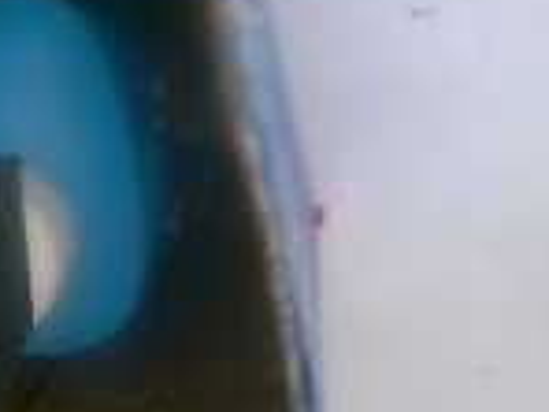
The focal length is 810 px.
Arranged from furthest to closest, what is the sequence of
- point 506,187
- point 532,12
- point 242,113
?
point 506,187 → point 532,12 → point 242,113

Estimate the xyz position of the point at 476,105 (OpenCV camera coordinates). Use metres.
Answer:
(0.081, -0.041, 0.331)

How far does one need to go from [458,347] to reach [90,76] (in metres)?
0.246

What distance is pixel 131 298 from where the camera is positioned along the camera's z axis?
0.591ft

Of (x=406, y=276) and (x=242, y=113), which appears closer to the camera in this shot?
(x=242, y=113)

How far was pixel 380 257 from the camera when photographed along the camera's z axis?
0.352 meters

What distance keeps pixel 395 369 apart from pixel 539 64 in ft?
0.478

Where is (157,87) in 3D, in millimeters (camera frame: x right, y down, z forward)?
(-29, -29, 195)

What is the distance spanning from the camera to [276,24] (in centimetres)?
32.0

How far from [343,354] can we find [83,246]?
21.9cm

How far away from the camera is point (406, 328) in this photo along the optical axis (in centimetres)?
36.3

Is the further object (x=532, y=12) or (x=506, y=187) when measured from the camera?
(x=506, y=187)

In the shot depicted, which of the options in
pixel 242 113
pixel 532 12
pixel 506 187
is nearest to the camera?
pixel 242 113

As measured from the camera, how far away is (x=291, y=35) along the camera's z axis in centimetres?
32.2

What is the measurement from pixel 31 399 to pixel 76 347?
84 millimetres

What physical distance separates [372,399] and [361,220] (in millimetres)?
86

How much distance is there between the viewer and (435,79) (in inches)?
12.89

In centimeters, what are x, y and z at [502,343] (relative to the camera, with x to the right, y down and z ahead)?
(9.9, 6.0, 36.5)

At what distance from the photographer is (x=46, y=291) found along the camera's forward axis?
16.4cm

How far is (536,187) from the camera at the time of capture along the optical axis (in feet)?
1.123

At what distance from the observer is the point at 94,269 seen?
0.169 m

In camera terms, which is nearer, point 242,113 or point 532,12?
point 242,113

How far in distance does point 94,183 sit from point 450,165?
0.204 meters
